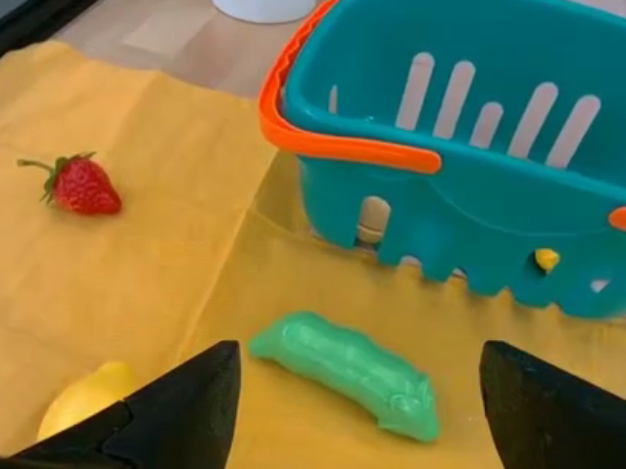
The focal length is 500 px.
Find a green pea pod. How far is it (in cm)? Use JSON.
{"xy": [318, 348], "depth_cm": 21.5}
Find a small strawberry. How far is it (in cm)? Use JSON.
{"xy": [80, 189], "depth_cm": 26.3}
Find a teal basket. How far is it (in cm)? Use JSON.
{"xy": [510, 115], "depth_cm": 31.8}
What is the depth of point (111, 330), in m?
0.23
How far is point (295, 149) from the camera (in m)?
0.20
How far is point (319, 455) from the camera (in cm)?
20.8
